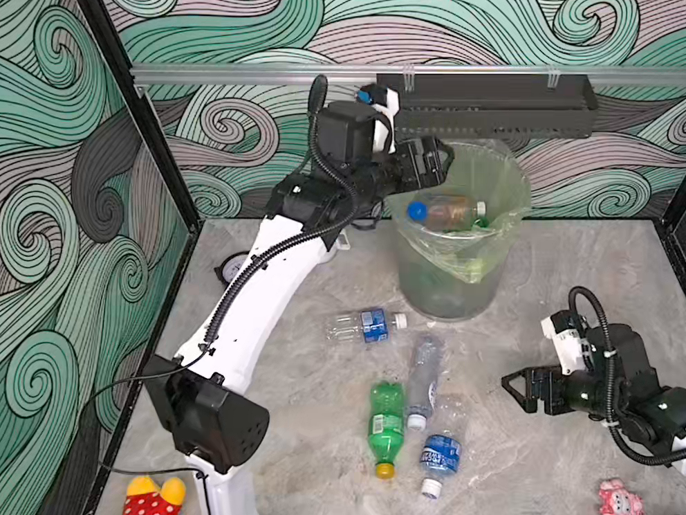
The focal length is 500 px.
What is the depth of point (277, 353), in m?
1.005
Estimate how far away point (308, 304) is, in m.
1.082
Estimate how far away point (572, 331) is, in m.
0.730
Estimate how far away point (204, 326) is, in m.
0.486
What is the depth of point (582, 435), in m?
0.896
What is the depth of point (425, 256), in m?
0.877
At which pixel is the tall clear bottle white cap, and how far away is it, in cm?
(429, 355), 98.3 cm
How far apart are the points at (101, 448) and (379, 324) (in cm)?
55.1
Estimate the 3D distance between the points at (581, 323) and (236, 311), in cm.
48.0
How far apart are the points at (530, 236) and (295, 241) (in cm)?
81.3
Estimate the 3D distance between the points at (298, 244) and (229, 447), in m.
0.207
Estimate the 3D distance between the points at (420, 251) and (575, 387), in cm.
33.8
